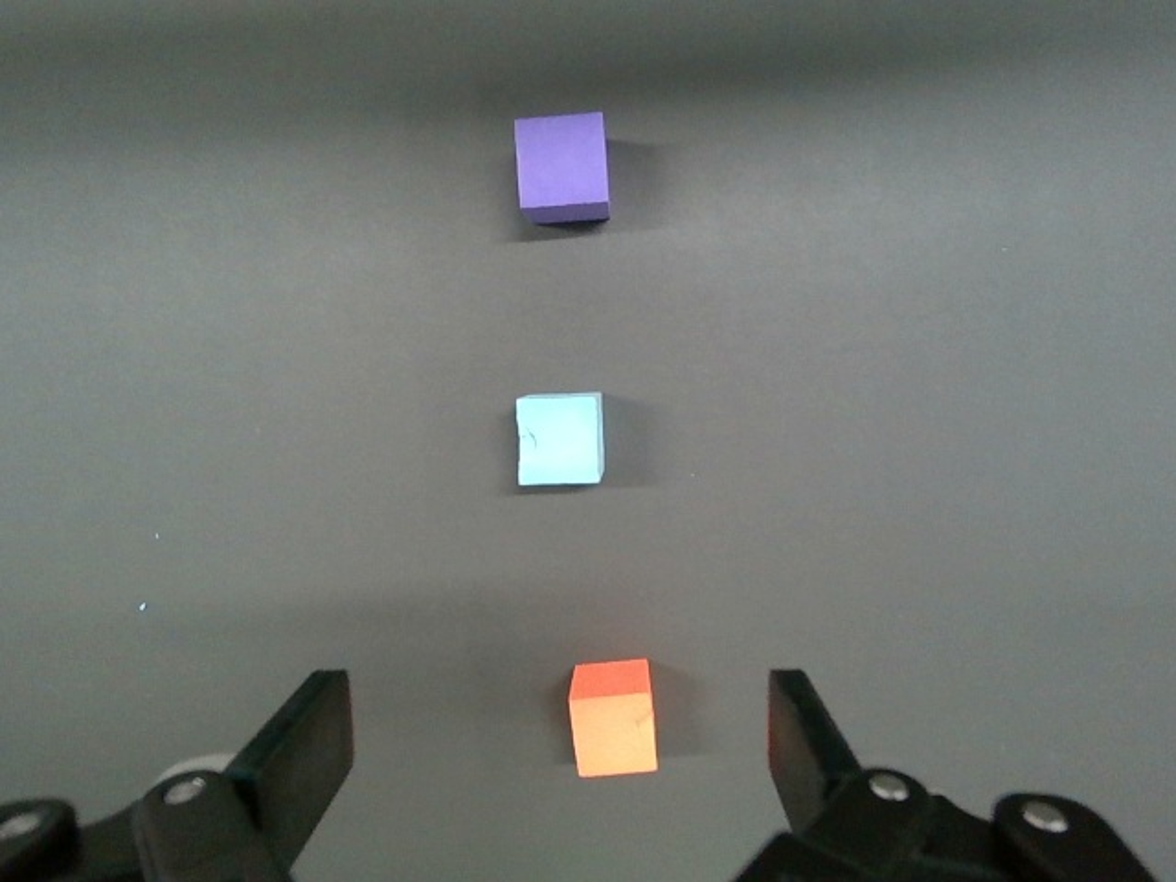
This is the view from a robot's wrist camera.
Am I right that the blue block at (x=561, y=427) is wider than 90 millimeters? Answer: No
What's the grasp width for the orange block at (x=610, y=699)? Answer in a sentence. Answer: In reality, the orange block at (x=610, y=699) is 6.1 centimeters wide.
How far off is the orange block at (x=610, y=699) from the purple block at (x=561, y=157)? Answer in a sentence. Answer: The purple block at (x=561, y=157) and the orange block at (x=610, y=699) sit about 39.0 centimeters from each other.
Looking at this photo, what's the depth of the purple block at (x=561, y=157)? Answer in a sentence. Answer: The purple block at (x=561, y=157) is at a depth of 47.7 centimeters.
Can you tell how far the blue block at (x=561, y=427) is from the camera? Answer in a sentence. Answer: The blue block at (x=561, y=427) sits 52.7 centimeters from the camera.
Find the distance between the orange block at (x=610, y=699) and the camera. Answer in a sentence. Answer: From the lens, the orange block at (x=610, y=699) is about 53.2 centimeters away.
